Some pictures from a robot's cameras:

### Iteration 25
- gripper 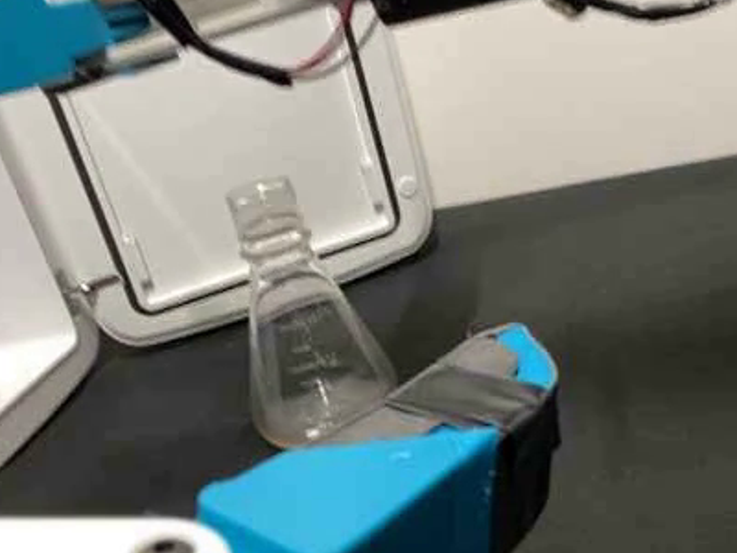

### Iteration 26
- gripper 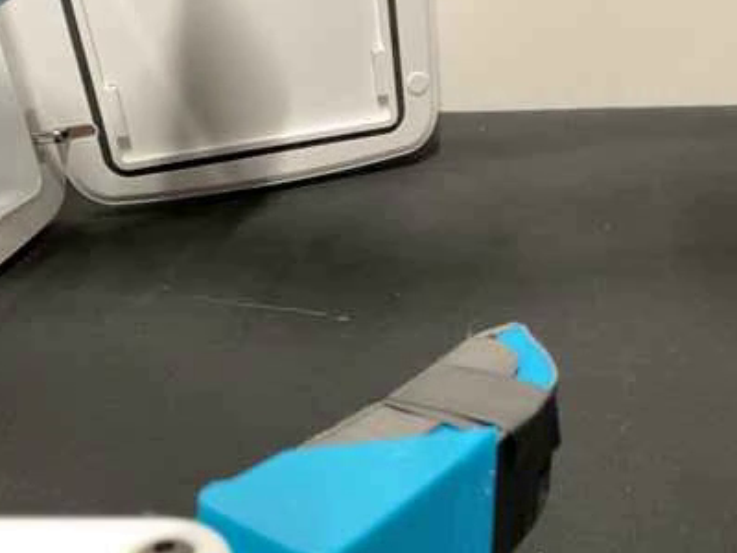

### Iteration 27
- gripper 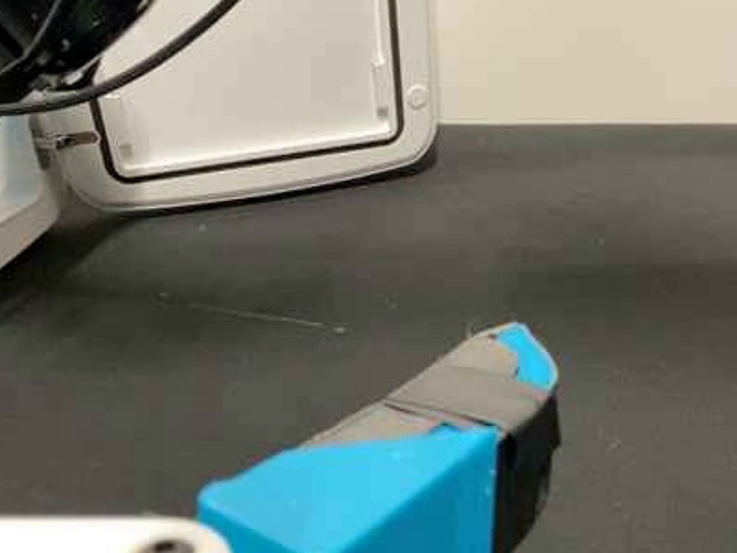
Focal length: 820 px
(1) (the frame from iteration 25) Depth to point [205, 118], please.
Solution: Approximately 608 millimeters
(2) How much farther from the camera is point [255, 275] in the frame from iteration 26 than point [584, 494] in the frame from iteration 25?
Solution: 138 millimeters
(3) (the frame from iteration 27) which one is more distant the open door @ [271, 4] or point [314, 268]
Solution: The open door @ [271, 4]
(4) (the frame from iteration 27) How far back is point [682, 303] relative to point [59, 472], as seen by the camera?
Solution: Approximately 79 millimeters
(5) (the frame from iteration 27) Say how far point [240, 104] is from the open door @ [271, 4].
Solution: Approximately 73 millimeters
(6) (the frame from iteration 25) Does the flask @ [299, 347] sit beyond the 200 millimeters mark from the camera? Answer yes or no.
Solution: Yes
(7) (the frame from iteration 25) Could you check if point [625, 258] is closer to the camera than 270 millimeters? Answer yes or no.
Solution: No
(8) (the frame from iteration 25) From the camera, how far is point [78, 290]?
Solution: Approximately 610 millimeters
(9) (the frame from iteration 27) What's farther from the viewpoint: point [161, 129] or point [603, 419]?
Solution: Point [161, 129]
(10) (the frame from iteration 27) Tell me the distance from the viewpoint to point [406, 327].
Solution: Approximately 420 millimeters
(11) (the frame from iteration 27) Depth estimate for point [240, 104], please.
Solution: Approximately 597 millimeters
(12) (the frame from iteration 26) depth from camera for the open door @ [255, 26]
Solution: Approximately 574 millimeters
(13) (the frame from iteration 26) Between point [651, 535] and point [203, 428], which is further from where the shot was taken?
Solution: Point [203, 428]
